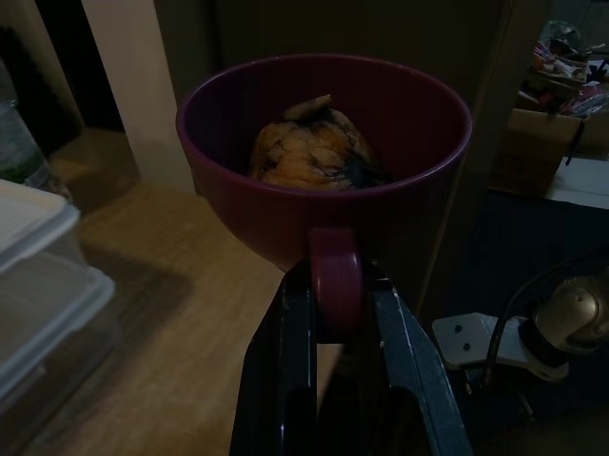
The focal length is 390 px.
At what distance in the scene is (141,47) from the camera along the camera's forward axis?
24.74 inches

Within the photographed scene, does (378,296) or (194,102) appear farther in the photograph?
(194,102)

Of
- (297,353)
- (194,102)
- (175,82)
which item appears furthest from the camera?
(175,82)

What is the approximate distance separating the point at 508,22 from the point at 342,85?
0.525 m

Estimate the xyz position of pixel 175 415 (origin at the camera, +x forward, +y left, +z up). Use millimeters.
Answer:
(309, 106, -152)

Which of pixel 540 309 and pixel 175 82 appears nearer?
pixel 540 309

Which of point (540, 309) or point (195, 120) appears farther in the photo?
point (540, 309)

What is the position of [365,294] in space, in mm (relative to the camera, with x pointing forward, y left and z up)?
(87, -13, -15)

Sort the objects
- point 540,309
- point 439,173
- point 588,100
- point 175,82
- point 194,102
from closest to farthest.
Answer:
point 439,173 → point 194,102 → point 540,309 → point 175,82 → point 588,100

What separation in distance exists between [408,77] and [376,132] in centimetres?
2.7

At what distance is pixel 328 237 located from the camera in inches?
3.73

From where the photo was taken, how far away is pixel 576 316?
13.24 inches

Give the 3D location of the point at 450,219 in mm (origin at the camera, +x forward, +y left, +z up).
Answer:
(773, -286, 14)

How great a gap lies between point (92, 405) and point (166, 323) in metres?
0.090

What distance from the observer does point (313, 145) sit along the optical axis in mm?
145

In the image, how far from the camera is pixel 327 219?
95mm

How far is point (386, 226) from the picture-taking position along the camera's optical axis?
104 mm

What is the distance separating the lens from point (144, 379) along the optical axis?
331mm

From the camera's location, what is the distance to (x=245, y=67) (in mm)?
157

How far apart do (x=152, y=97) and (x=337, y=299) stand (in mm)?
688

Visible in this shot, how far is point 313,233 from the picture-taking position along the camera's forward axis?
97 mm

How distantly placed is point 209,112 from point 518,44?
23.21 inches

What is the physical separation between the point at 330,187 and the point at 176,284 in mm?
333
